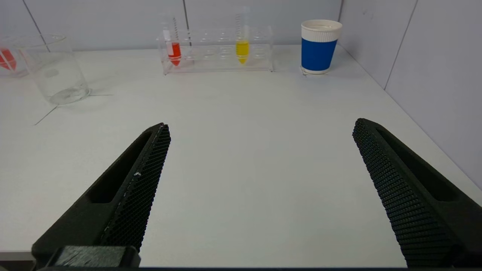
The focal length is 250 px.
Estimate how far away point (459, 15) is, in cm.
28.6
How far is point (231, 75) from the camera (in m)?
0.52
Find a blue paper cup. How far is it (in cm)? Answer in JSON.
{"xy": [320, 30], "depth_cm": 44.3}
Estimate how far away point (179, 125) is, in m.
0.38
